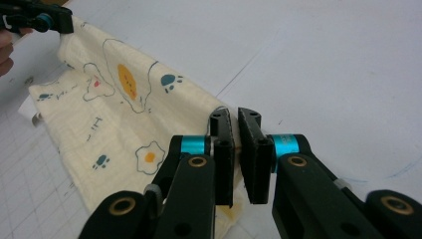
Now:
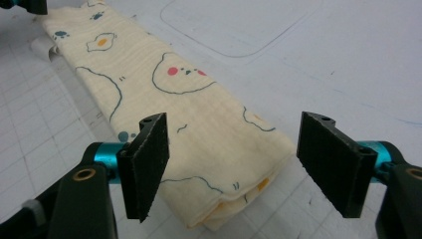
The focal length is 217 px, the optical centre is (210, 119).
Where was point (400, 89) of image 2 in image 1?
[346, 138]
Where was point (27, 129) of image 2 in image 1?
[15, 203]
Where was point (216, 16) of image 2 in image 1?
[175, 61]
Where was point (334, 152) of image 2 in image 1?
on the gripper
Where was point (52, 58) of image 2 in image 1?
[36, 124]
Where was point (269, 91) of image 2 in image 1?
hidden
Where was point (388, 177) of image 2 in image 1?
on the gripper
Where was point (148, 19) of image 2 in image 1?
hidden
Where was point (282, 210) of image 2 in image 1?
out of view
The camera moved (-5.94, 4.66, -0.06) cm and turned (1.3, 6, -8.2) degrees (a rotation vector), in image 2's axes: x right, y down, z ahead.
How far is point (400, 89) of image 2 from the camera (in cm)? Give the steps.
Same point in image 1: (346, 138)
Lens distortion: small
Without the rotation = (346, 138) rotated by (-1.3, -6, 8.2) degrees = (312, 158)
Shift in x = 312 − 400 = -88 px
Pixels from centre = 312 − 210 = 102 px
Depth = (focal length × move right − pixels from centre × move ahead) / shift = (217 × (-5.94) − 102 × (-0.06)) / (-88) = (-1288.98 − (-6.12)) / (-88) = -1282.86 / (-88) = 14.6 cm
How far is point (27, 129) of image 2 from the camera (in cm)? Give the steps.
Same point in image 1: (15, 203)
Lens distortion: small
Without the rotation = (15, 203) rotated by (-1.3, -6, 8.2) degrees = (-45, 185)
Shift in x = -45 − 27 = -72 px
Pixels from centre = -45 − 210 = -255 px
Depth = (focal length × move right − pixels from centre × move ahead) / shift = (217 × (-5.94) − (-255) × (-0.06)) / (-72) = (-1288.98 − 15.3) / (-72) = -1304.28 / (-72) = 18.1 cm
